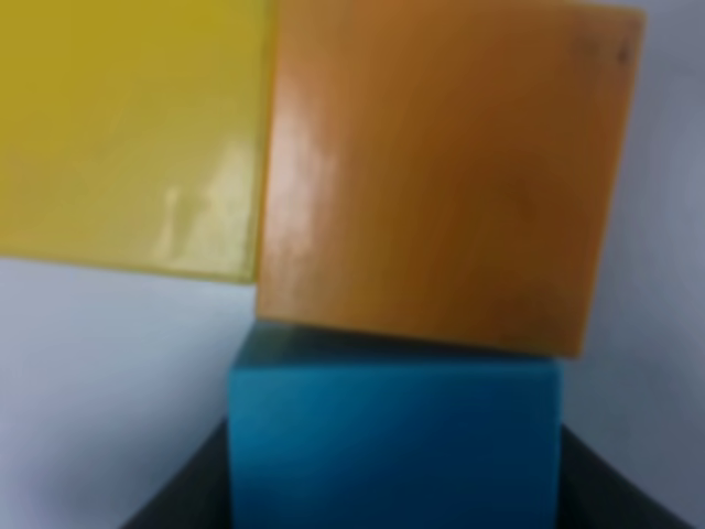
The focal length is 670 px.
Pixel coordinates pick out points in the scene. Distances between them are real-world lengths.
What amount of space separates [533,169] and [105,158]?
0.05 m

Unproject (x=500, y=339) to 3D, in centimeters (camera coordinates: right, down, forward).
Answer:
(1.8, 0.9, 8.2)

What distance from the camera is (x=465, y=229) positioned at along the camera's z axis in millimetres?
79

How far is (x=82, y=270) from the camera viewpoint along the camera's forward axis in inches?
4.53

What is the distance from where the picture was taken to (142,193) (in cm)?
7.5

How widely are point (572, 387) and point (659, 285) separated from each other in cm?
2.2

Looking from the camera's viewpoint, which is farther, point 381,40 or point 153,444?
point 153,444

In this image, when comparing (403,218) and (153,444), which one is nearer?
(403,218)

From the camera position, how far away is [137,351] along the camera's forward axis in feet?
0.38

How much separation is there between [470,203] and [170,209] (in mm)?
34

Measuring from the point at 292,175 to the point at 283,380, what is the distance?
0.03 metres

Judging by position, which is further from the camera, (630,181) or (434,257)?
(630,181)

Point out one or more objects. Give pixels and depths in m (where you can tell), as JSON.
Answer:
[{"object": "loose light blue cube", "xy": [394, 442]}, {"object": "loose orange cube", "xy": [441, 165], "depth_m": 0.076}]

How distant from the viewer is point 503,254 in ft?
0.26

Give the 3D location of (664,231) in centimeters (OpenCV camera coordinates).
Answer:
(5.0, -0.5, 10.9)

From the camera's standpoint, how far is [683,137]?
0.354ft

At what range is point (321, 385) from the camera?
0.269 ft

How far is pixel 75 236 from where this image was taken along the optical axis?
76 millimetres
